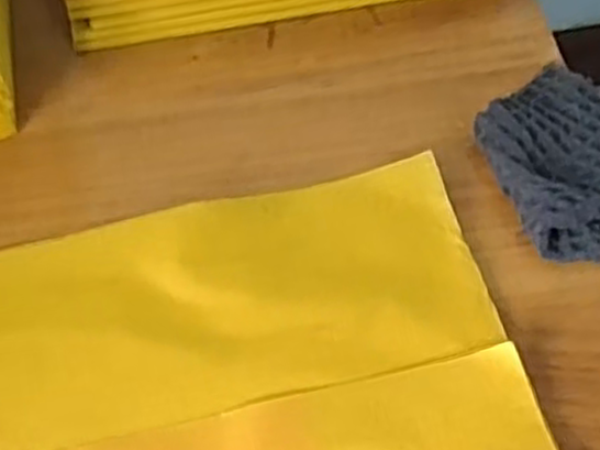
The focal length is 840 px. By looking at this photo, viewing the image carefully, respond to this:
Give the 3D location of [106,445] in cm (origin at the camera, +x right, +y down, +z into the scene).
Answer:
(-10.1, 11.4, 42.9)

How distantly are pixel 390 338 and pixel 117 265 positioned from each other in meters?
0.16

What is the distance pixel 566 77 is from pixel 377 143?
13.5 cm

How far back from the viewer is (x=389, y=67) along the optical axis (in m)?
0.58

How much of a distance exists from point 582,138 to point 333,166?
155mm

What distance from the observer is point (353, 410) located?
0.44 meters

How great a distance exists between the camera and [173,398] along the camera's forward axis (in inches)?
17.45

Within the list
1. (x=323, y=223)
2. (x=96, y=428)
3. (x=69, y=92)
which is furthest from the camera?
(x=69, y=92)

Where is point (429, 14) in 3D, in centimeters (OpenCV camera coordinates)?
(9.4, -15.3, 61.9)

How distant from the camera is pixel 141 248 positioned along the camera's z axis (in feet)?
1.61

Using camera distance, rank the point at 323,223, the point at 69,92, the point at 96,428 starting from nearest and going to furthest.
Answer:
the point at 96,428
the point at 323,223
the point at 69,92

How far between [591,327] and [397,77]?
214 millimetres

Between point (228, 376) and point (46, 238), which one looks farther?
point (46, 238)

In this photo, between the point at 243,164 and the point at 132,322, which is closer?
the point at 132,322

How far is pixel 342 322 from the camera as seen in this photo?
0.47 m

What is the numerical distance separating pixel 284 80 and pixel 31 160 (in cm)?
17.8

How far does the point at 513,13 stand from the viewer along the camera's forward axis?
0.61m

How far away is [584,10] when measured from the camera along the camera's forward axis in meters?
1.05

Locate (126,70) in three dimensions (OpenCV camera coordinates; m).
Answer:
(-0.122, -0.108, 0.586)

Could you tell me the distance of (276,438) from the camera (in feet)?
1.41

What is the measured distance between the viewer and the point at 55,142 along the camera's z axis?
0.56m

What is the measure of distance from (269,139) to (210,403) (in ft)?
0.62
